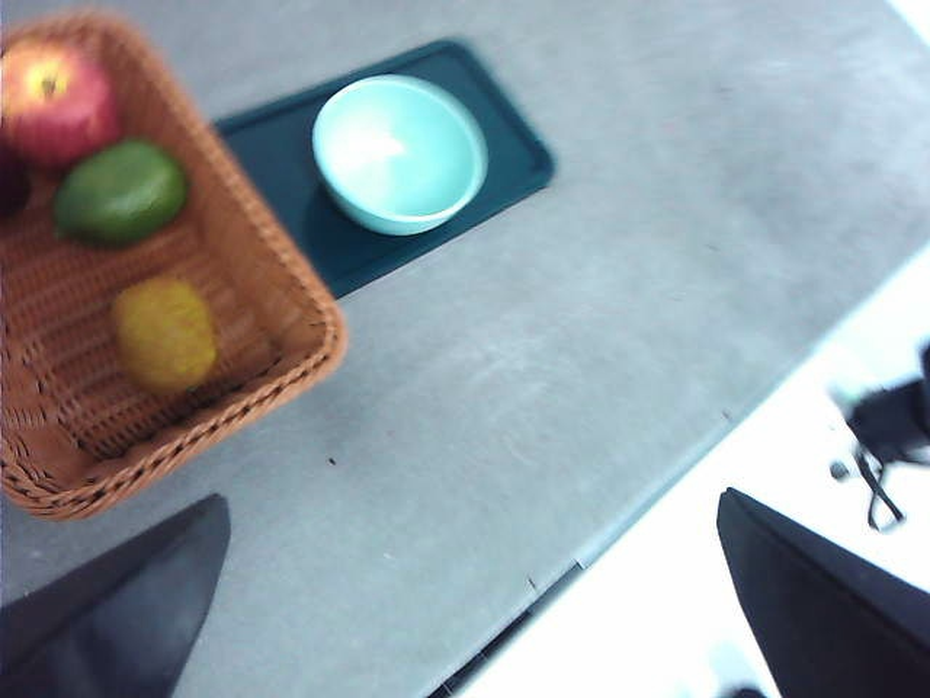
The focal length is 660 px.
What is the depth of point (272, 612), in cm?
39.5
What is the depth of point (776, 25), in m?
0.753
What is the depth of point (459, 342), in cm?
49.7
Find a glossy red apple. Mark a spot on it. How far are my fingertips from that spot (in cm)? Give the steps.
Where the fingertips would meet: at (481, 508), depth ~ 12.3 cm
Glossy red apple: at (57, 101), depth ~ 39.0 cm
Forward = object depth - fingertip depth = 39.0 - 12.3 = 26.7 cm
Right of the fingertips ~ -24.8 cm
Down from the fingertips ~ -17.7 cm
Total distance = sqrt(forward**2 + right**2 + down**2) = sqrt(26.7**2 + (-24.8)**2 + (-17.7)**2) = 40.5 cm
